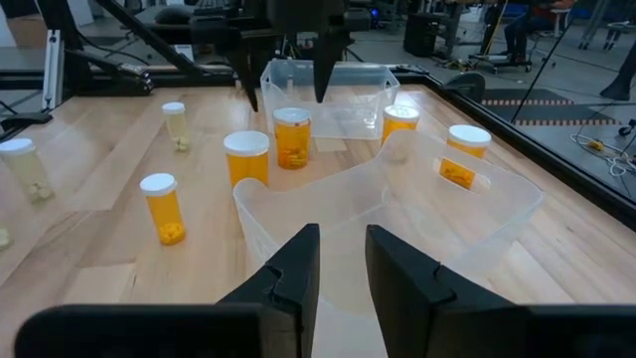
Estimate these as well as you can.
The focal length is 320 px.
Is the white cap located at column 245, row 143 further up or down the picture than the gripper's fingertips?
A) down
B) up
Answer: B) up
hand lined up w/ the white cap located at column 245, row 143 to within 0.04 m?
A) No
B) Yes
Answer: A) No
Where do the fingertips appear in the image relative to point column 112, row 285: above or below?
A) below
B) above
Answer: B) above
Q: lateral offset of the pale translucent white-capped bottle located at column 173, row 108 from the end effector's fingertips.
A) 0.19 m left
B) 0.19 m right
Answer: A) 0.19 m left
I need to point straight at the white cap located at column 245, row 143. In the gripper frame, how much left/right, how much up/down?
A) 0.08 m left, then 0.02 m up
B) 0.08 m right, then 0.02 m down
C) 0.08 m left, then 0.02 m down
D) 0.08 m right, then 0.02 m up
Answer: C) 0.08 m left, then 0.02 m down
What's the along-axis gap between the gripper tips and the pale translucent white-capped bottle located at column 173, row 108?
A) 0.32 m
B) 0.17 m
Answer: A) 0.32 m
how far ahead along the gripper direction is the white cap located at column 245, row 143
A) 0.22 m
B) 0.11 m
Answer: A) 0.22 m
